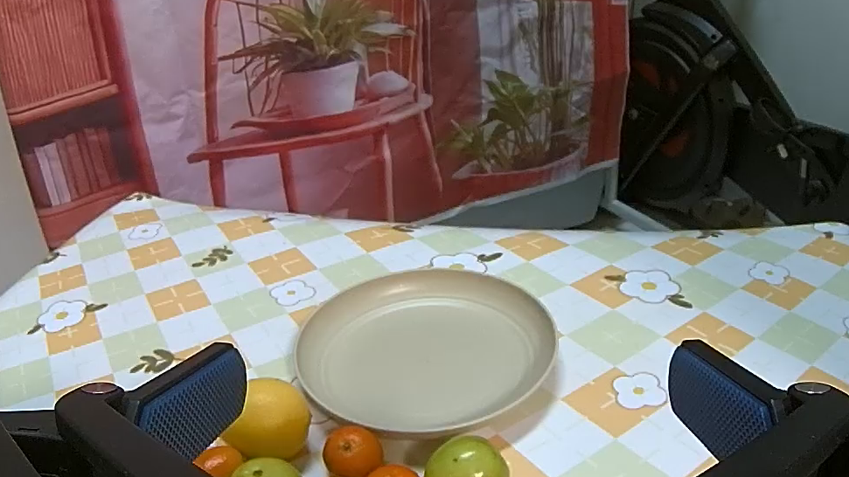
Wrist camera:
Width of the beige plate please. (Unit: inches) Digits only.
7.8
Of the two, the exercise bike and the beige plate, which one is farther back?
exercise bike
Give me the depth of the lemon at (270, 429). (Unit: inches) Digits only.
14.9
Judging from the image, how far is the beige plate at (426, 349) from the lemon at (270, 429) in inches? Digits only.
6.2
